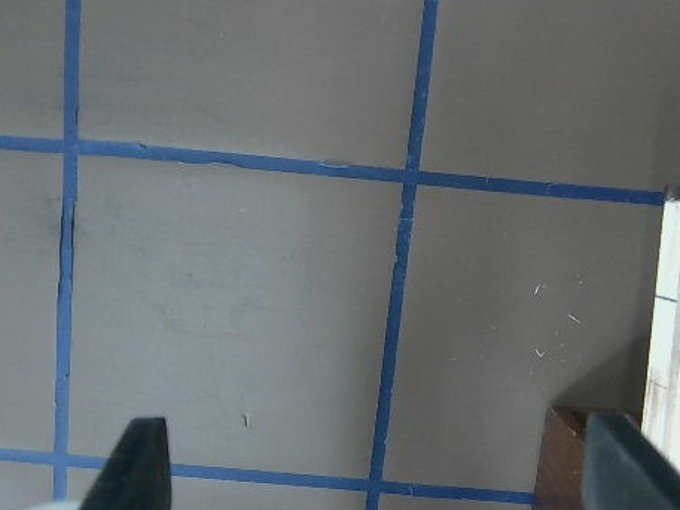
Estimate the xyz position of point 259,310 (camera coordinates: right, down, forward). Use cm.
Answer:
(-5.8, 4.0, 50.4)

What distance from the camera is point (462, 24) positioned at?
1.554 feet

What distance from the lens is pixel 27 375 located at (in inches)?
20.02

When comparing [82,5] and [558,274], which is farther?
[558,274]

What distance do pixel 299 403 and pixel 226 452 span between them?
0.067m

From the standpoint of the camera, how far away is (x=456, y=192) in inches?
19.40

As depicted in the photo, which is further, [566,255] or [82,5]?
[566,255]

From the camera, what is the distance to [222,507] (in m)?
0.530

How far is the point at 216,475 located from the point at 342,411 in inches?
4.27

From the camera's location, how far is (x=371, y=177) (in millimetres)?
490

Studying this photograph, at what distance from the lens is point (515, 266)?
1.650ft

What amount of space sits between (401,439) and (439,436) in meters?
0.029

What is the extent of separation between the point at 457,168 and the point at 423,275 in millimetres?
80

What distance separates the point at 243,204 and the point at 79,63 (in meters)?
0.147

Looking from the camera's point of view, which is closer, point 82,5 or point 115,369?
point 82,5

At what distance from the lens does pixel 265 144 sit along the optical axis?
0.484 meters

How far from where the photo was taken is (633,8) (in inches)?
18.68

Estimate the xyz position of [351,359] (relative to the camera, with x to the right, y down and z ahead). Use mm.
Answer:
(9, 77, 512)

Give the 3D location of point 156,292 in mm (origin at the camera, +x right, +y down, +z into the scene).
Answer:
(-132, 27, 500)

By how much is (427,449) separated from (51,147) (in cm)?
35.0

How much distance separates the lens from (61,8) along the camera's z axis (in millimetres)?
466
